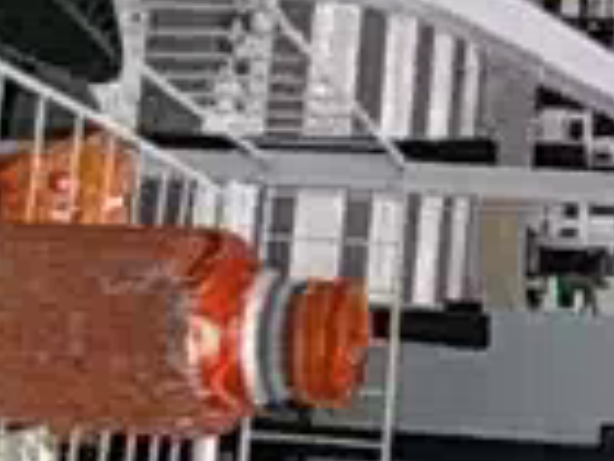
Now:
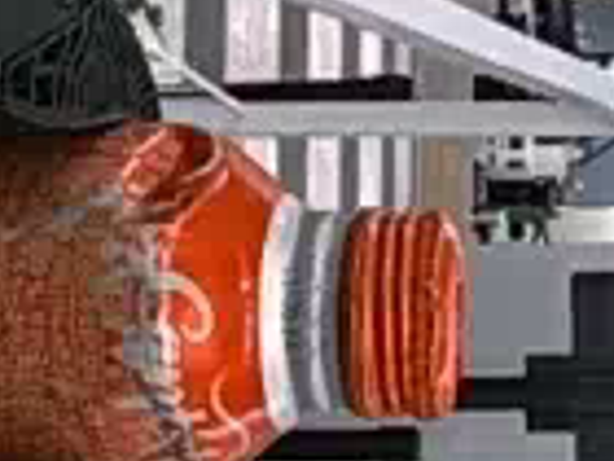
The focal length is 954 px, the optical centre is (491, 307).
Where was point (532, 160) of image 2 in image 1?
[585, 229]
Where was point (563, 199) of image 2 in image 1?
[613, 270]
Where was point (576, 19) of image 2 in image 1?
out of view
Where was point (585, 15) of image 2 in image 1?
out of view
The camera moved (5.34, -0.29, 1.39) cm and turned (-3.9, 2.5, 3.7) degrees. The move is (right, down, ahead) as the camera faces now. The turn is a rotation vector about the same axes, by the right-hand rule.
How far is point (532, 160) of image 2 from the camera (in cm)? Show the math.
Match in image 1: (585, 229)
Lens distortion: small
With the camera's turn undone = (585, 229) rotated by (3.9, -2.5, -3.7) degrees = (536, 159)
Shift in x = 536 − 532 = 4 px, too small to triangulate
Depth by eye ≈ 829.5 cm
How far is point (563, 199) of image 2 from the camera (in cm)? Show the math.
Match in image 1: (613, 270)
Lens distortion: small
With the camera's turn undone = (613, 270) rotated by (3.9, -2.5, -3.7) degrees = (567, 199)
Shift in x = 567 − 563 = 4 px, too small to triangulate
Depth by eye ≈ 829.0 cm
